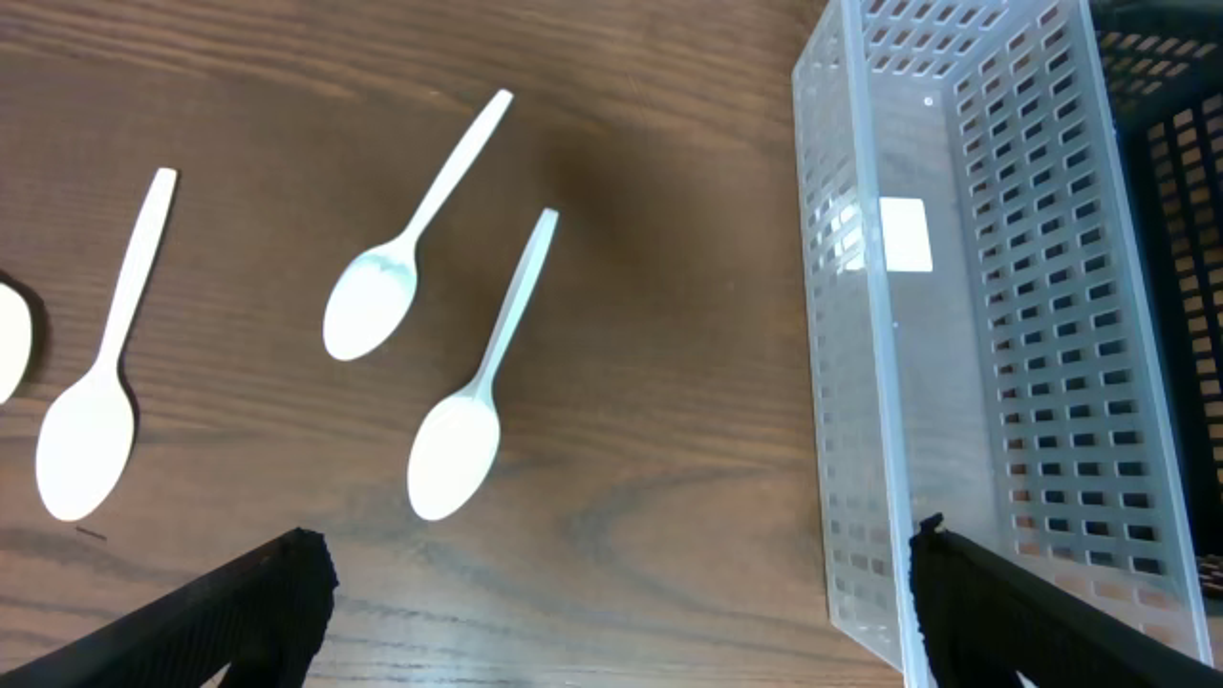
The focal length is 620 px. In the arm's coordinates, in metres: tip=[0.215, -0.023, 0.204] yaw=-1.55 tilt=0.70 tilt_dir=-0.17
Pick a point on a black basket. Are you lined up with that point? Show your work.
Black basket: at (1160, 37)
Going straight down, the gripper lands at: (542, 512)
Offset right in the picture: about 0.325 m
Offset up in the picture: about 0.257 m
Picture right, in the arm's axes = (cos(yaw), sin(yaw)) = (cos(-1.55), sin(-1.55)) = (0.021, -1.000)
Picture up, in the arm's axes = (-sin(yaw), cos(yaw)) = (1.000, 0.021)
Move = offset right * picture right + offset up * picture up = 0.325 * (0.021, -1.000) + 0.257 * (1.000, 0.021) = (0.264, -0.320) m
Target = tip + move = (0.215, -0.023) + (0.264, -0.320) = (0.479, -0.343) m
Distance to move = sqrt(0.264^2 + (-0.320)^2) = 0.415 m
Lined up (within 0.02 m)? 0.415 >= 0.02, so no
